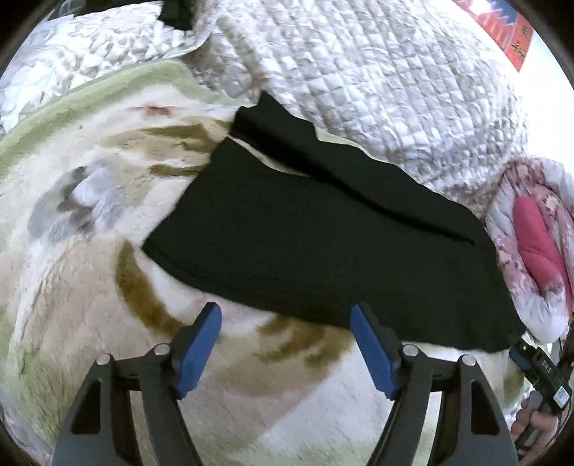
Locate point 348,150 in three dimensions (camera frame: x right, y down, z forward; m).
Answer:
(0.104, -0.155, 0.319)

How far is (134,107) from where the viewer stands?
179 millimetres

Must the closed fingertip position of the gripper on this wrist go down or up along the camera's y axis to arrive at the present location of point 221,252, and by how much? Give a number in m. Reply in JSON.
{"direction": "up", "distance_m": 0.031}

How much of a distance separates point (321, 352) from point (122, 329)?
4.51 inches

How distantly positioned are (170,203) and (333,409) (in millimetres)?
169

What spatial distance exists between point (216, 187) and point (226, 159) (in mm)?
39

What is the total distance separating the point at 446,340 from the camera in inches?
6.07

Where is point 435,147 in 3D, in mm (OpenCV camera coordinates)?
(335, -218, 363)

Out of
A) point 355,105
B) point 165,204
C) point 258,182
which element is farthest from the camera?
point 355,105

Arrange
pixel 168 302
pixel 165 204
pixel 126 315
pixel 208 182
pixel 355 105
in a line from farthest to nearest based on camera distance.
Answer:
1. pixel 355 105
2. pixel 208 182
3. pixel 165 204
4. pixel 168 302
5. pixel 126 315

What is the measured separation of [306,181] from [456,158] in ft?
1.468

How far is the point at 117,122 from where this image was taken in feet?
0.510

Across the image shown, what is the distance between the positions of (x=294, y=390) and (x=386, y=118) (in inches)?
18.43

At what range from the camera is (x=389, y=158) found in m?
0.406

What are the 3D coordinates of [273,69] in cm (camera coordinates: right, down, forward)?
(-1.8, -32.5, 30.8)

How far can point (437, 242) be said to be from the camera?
25.0cm

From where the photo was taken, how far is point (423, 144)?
14.37 inches

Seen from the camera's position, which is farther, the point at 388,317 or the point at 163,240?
the point at 388,317

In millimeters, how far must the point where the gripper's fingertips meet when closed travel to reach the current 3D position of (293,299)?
11

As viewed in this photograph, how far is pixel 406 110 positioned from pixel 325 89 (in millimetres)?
178

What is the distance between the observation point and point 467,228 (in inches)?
11.23

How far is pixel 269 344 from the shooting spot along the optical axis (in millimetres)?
118

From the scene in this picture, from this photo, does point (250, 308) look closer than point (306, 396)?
No

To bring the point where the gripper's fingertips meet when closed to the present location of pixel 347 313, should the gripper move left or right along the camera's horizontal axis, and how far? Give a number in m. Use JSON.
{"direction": "right", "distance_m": 0.045}

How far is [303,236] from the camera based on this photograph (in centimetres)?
17.5

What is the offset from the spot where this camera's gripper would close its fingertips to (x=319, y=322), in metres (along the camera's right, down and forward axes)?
(0.024, 0.014, 0.005)

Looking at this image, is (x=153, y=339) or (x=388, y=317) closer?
(x=153, y=339)
